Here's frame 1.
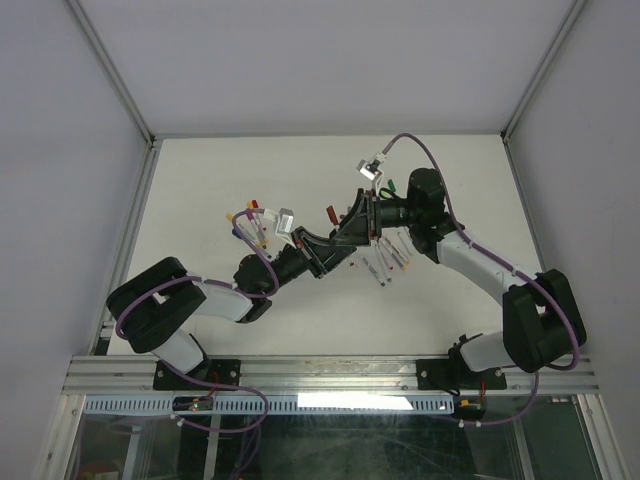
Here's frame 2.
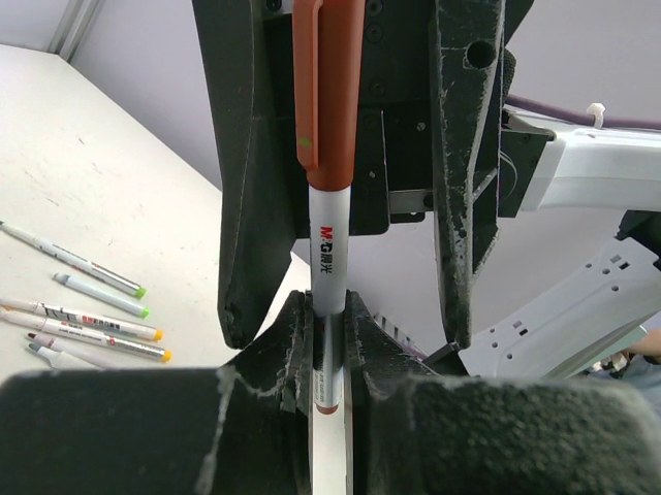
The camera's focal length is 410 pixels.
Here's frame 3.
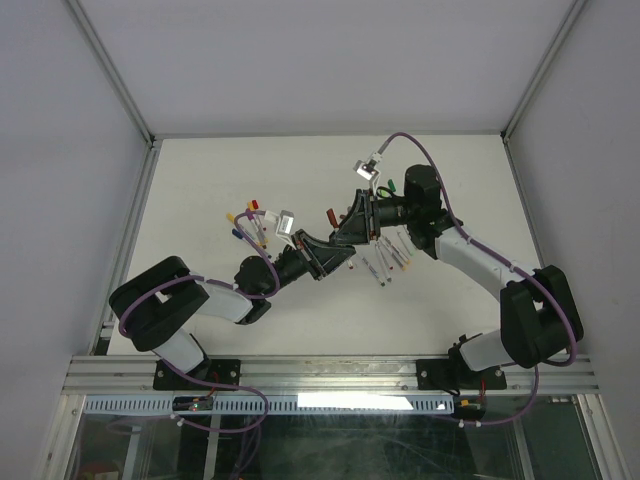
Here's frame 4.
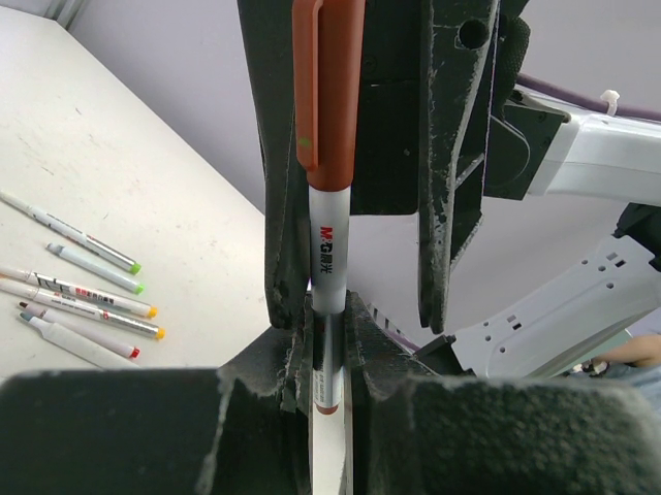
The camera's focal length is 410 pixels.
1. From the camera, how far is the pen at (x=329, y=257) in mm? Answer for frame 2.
That's 99 millimetres.
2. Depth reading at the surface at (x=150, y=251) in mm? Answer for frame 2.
454 millimetres from the camera.
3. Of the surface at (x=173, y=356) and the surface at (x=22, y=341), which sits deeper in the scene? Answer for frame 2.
The surface at (x=173, y=356) is more distant.
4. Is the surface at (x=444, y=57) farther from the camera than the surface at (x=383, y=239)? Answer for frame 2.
No.
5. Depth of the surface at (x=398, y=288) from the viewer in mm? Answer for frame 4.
Close to 741 millimetres.
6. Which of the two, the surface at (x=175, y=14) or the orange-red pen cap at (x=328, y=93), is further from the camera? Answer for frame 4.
Farther: the surface at (x=175, y=14)
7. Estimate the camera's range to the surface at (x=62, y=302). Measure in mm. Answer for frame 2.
Depth: 332 millimetres.
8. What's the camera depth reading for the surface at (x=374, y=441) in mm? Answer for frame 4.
Depth: 53 millimetres.
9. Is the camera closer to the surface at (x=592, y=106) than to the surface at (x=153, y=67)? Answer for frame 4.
Yes.
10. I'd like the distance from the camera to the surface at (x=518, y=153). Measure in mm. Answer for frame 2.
About 236 millimetres.
